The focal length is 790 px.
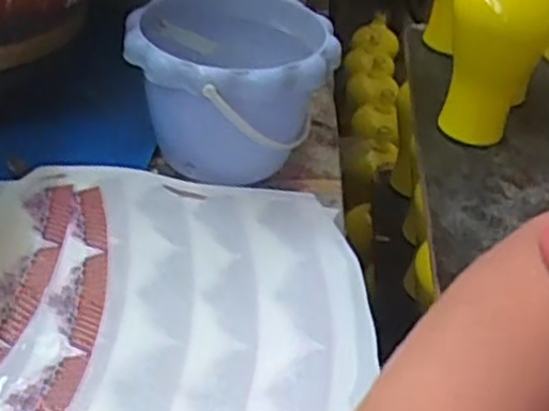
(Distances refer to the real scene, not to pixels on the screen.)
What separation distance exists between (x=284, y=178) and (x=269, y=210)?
0.056 m

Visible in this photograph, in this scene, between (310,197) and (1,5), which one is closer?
(1,5)

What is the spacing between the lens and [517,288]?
0.368 metres

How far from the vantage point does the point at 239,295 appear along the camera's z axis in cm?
52.2

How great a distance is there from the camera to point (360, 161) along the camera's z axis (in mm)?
1303

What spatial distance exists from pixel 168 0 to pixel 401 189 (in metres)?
0.693

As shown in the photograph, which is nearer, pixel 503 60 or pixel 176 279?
pixel 176 279

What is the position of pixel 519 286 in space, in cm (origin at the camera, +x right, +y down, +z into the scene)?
(11.2, 3.7, 36.8)

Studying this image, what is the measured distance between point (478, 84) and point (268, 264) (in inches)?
16.82

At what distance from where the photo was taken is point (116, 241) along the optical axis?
0.534 metres

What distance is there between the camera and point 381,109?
5.467 ft

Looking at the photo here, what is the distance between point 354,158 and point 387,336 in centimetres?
29.5

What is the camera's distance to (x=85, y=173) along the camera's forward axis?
57.8cm

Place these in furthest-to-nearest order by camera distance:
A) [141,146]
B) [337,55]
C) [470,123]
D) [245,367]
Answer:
[470,123]
[141,146]
[337,55]
[245,367]

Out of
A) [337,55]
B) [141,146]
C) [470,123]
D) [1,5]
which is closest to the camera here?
[1,5]

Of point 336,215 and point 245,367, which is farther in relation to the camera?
point 336,215

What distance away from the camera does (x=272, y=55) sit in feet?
2.142

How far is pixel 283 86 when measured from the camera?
0.527 meters

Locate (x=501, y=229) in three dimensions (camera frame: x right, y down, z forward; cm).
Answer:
(21.3, 2.3, 75.3)

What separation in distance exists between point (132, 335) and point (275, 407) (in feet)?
0.328

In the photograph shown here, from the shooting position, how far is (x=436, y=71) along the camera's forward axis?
1077mm

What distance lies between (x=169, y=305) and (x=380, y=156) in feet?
3.272

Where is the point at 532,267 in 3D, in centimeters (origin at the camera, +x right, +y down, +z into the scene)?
(11.9, 2.8, 37.2)
